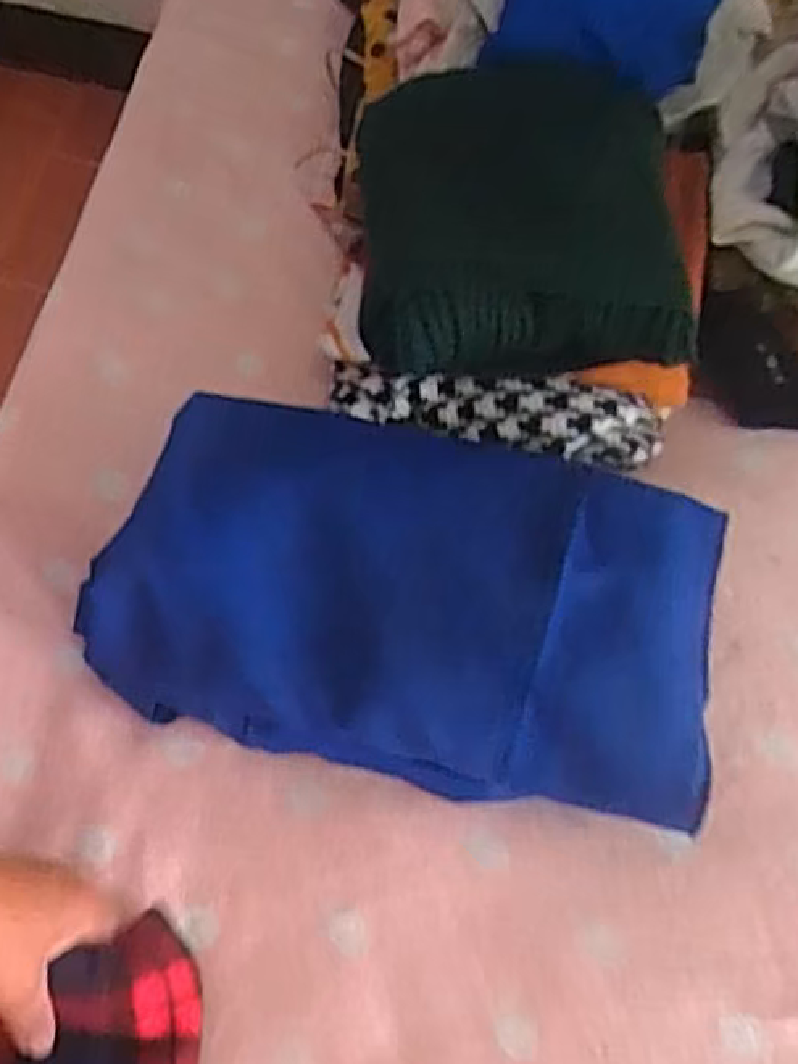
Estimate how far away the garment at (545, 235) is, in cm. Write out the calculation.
Edge pixels: (361, 246), (683, 246)
True span ≈ 20.3 cm
Apparent span = 683 − 361 = 322 px
Focal length ≈ 990 px
Distance from the camera = focal length × true span / apparent span = 990 × 20.3 / 322 = 62.4 cm
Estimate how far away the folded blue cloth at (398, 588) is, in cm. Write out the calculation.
Edge pixels: (92, 558), (705, 684)
True span ≈ 36.9 cm
Apparent span = √((705 − 92)² + (684 − 558)²) = 626 px
Distance from the camera = focal length × true span / apparent span = 990 × 36.9 / 626 = 58.4 cm
